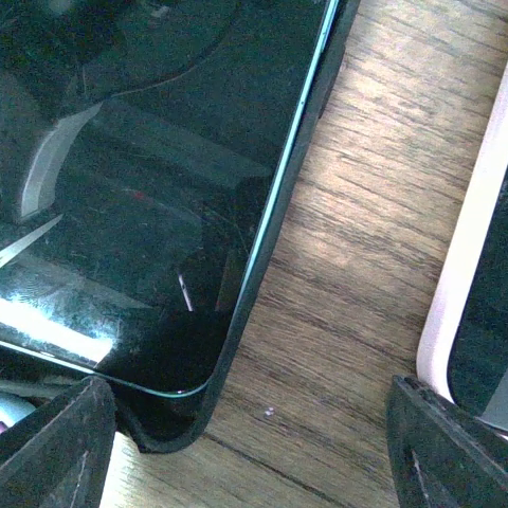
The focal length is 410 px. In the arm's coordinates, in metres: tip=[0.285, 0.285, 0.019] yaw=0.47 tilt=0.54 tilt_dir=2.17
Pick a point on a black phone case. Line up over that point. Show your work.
Black phone case: pixel (164, 425)
Going straight down, the gripper lands at: (251, 397)
Error right in the picture ≈ -0.021 m
Error up in the picture ≈ -0.005 m
Picture right, in the arm's axes = (cos(yaw), sin(yaw)) = (cos(0.47), sin(0.47)) = (0.892, 0.453)
Picture up, in the arm's axes = (-sin(yaw), cos(yaw)) = (-0.453, 0.892)
Move = error right × picture right + error up × picture up = -0.021 × (0.892, 0.453) + (-0.005) × (-0.453, 0.892) = (-0.016, -0.014) m
Target = tip + move = (0.285, 0.285) + (-0.016, -0.014) = (0.269, 0.271) m
Distance to move = √((-0.016)² + (-0.014)²) = 0.021 m
Lined up already (within 0.02 m)? 0.021 ≥ 0.02, so no
